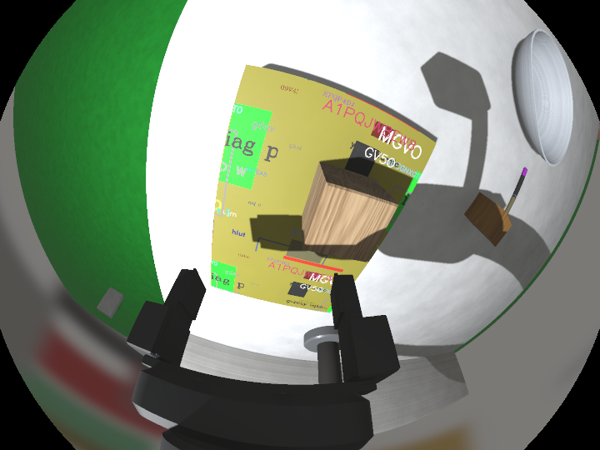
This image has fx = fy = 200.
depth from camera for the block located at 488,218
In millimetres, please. Approx. 151 mm.
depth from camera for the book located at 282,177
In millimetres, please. Approx. 147 mm.
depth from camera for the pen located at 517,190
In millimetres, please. Approx. 159 mm.
